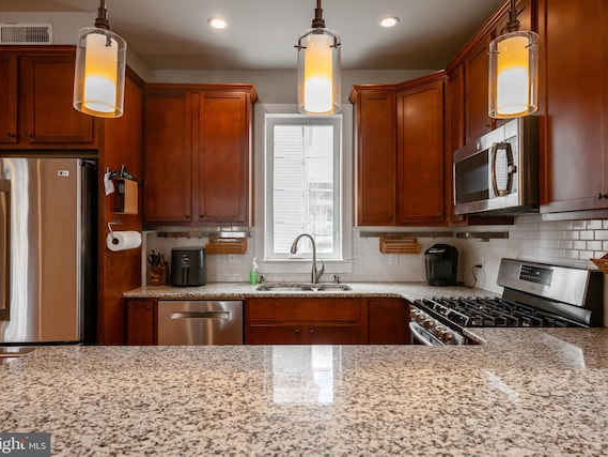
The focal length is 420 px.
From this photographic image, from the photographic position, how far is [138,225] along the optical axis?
3.31m

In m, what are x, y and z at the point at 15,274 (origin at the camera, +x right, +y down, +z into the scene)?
(-1.75, 0.28, 2.60)

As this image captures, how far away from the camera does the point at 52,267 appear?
263 cm

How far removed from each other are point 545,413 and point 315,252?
8.91 feet

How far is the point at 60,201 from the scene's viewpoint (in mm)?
2633

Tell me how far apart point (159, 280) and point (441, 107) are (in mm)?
2606

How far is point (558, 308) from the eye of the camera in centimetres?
206

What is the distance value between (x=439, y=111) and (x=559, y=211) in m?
1.54

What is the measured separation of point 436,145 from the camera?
121 inches

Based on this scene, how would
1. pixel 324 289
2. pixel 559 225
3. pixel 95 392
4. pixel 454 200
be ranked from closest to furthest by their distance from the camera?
pixel 95 392, pixel 559 225, pixel 454 200, pixel 324 289

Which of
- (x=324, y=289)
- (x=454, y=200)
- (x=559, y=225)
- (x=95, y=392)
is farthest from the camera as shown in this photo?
(x=324, y=289)

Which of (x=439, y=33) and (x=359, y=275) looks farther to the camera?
(x=359, y=275)

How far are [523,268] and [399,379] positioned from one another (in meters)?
1.75

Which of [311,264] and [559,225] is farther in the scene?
[311,264]

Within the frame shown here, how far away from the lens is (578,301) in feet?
6.30

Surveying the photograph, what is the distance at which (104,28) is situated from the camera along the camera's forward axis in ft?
3.64

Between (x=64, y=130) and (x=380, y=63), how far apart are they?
8.09 ft

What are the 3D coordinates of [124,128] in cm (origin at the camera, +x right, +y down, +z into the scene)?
(-128, -71, 304)

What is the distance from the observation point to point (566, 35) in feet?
5.47

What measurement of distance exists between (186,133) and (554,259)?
2.72m

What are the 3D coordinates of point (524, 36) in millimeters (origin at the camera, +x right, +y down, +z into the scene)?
(549, -477, 1021)

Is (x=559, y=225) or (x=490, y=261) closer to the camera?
(x=559, y=225)

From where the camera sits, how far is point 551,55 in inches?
69.3
